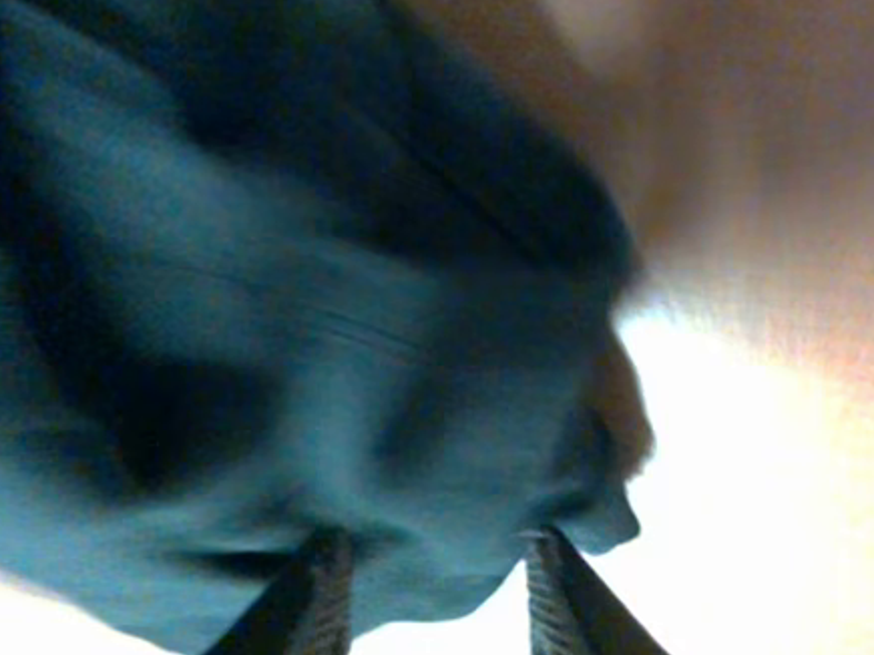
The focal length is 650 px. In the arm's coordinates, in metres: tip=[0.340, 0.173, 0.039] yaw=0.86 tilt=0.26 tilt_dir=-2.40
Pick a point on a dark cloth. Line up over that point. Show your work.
Dark cloth: pixel (213, 260)
Where the gripper would land: (481, 463)
Offset right in the image ≈ -0.050 m
Offset up in the image ≈ 0.036 m
Image right, in the arm's axes = (cos(yaw), sin(yaw)) = (cos(0.86), sin(0.86)) = (0.652, 0.758)
Image up, in the arm's axes = (-sin(yaw), cos(yaw)) = (-0.758, 0.652)
Move = offset right × image right + offset up × image up = -0.050 × (0.652, 0.758) + 0.036 × (-0.758, 0.652) = (-0.060, -0.014) m
Goal = tip + move = (0.340, 0.173) + (-0.060, -0.014) = (0.280, 0.159) m
Length of the move = √((-0.060)² + (-0.014)²) = 0.062 m
Lined up before moving (within 0.02 m)? 0.062 ≥ 0.02, so no
